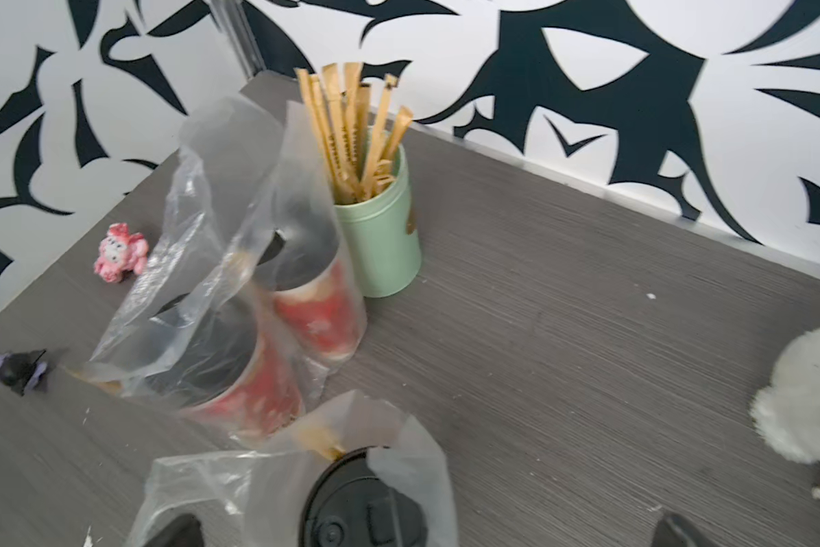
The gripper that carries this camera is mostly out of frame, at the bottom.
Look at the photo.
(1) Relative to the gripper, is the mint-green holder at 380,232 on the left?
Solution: yep
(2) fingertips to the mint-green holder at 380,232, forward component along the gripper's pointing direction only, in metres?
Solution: 0.365 metres
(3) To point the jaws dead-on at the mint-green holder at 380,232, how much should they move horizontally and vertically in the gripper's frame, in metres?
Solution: left: 0.059 metres / down: 0.084 metres
